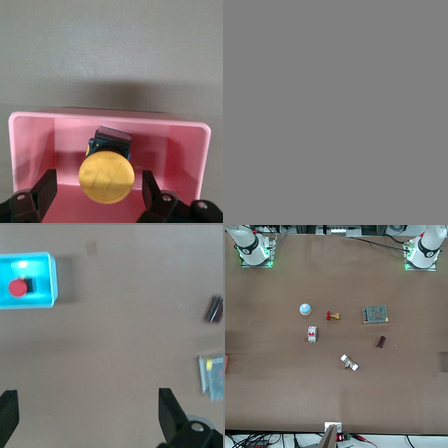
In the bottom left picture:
### Should the end effector go left or right so it's aligned with the cyan box located at <51, 281>? Answer in JSON.
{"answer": "left"}

### State the distance between the gripper fingertips and the red button located at <18, 288>. In centimetres, please. Answer in JSON.
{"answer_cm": 37.8}

### How far ahead, along the approach direction, is the cyan box located at <51, 281> from the gripper fingers? In centimetres, please. Answer in JSON.
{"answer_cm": 33.6}

### What vertical correction in the tool frame aligns the tool tip with the cyan box located at <51, 281>? In centimetres, please. Answer in JSON. Use signs: + is up.
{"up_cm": 8.2}

